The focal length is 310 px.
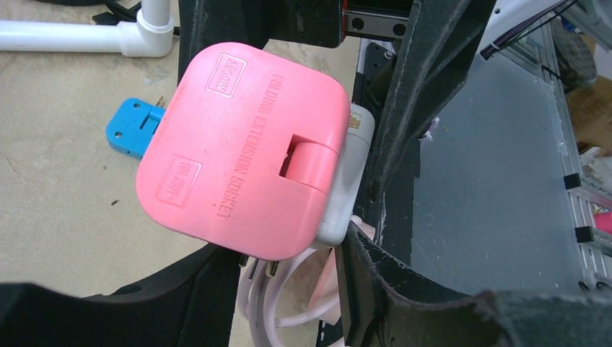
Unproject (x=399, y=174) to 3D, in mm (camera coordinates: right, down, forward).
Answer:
(126, -2, 443)

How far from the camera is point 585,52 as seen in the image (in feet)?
4.556

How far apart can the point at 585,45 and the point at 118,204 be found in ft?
6.366

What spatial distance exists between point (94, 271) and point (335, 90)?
0.893 ft

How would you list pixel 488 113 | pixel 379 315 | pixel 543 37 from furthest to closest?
pixel 543 37
pixel 488 113
pixel 379 315

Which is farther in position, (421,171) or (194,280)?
(421,171)

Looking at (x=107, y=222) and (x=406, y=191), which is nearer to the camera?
(x=107, y=222)

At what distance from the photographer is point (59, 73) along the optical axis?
29.9 centimetres

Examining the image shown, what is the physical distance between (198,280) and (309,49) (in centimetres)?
43.5

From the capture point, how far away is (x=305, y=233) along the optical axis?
89mm

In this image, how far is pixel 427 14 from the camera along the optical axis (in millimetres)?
85

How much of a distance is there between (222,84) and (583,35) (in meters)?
1.986

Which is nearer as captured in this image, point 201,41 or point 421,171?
point 201,41

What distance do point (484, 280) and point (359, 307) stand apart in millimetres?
446

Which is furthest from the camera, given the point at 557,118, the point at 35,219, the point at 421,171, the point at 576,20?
the point at 576,20

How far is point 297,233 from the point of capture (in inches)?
3.48

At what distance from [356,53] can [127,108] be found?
0.350 m

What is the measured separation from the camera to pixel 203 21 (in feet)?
0.348

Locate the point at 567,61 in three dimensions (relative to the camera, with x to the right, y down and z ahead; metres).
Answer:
(1.061, -0.471, 1.266)

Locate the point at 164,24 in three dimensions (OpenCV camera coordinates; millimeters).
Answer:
(-148, -152, 310)

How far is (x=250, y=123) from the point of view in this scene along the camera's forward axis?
9.1 centimetres

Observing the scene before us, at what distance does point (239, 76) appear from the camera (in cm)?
9.4

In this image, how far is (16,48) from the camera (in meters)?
0.279
